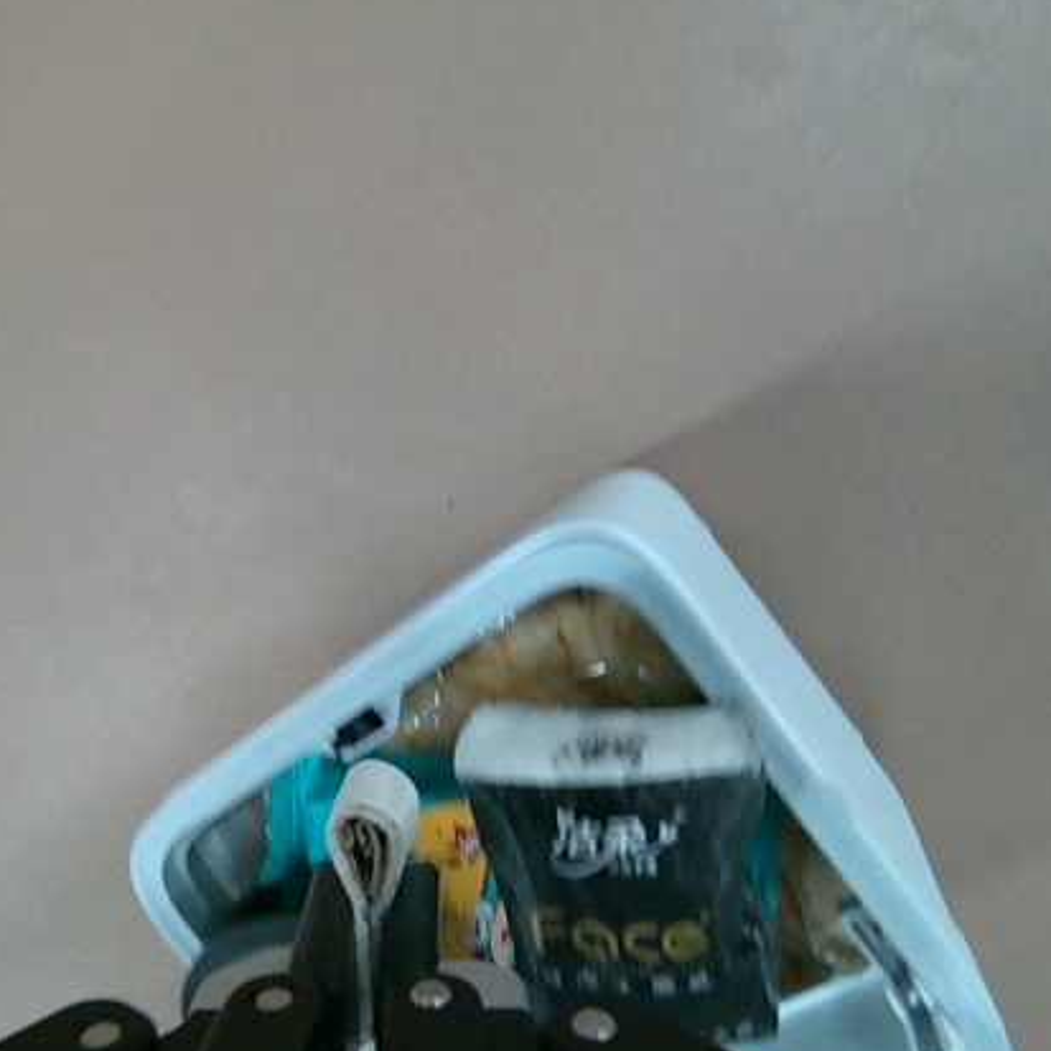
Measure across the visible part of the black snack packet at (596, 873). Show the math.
True size ≈ 4.3 cm
Edges: (496, 879), (745, 865)
Size in pixels = √((745 − 496)² + (879 − 865)²) = 249 px
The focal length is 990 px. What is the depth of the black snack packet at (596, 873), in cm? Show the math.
Distance = focal length × true size / size in pixels = 990 × 4.3 / 249 = 17.1 cm
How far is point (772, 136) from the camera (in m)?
0.27
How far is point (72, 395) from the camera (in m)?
0.34
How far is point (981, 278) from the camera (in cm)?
26.2
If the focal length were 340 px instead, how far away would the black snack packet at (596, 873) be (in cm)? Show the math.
Distance = focal length × true size / size in pixels = 340 × 4.3 / 249 = 5.9 cm
